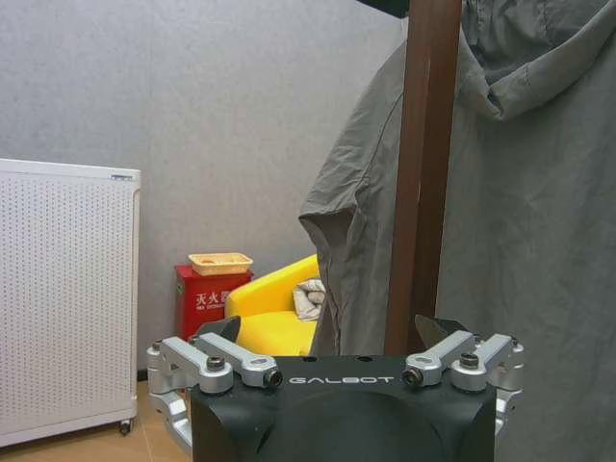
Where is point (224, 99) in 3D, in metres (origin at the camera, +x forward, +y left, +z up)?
(1.923, 0.430, 0.693)

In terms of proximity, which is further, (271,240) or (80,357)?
(271,240)

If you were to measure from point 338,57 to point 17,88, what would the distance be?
159.4 cm

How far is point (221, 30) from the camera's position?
186.6cm

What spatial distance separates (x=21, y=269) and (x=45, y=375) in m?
0.384

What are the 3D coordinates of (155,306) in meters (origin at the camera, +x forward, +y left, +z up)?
(1.871, 0.761, -0.350)

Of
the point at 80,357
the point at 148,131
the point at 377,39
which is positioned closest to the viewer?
the point at 80,357

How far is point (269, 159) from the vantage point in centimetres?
209.9

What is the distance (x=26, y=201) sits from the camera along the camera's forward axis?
1.190 m

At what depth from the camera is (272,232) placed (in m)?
2.170

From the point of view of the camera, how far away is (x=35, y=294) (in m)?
1.242

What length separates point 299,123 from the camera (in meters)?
2.169

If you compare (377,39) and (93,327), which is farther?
(377,39)

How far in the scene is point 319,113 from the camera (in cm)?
222.2

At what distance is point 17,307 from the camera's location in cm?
121.3

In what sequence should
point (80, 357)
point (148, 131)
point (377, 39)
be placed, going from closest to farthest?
point (80, 357) → point (148, 131) → point (377, 39)

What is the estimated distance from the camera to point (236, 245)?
2.070m

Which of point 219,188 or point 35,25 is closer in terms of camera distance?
point 35,25

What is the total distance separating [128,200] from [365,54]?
5.596ft

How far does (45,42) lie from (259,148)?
1005 mm

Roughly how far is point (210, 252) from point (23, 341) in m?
0.905

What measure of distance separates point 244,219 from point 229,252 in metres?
0.196

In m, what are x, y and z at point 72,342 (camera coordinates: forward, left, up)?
(1.331, 0.837, -0.376)
